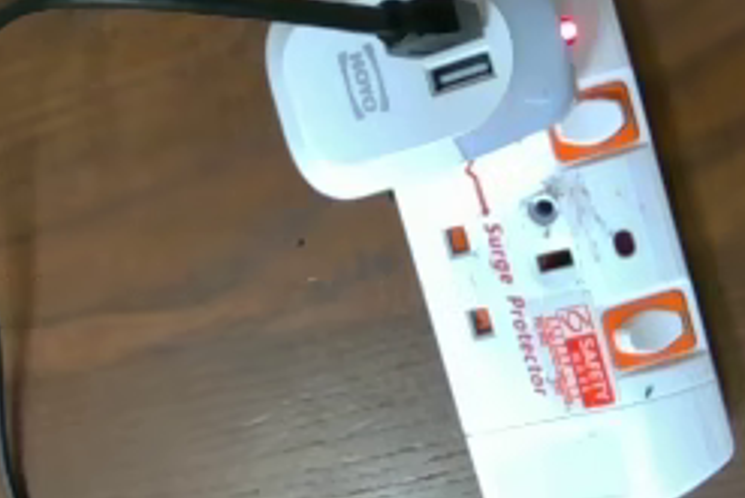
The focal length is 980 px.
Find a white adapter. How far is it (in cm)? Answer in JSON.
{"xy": [393, 119], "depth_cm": 22.1}
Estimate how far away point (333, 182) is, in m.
0.231
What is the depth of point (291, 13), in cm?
17.4
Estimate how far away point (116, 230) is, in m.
0.313
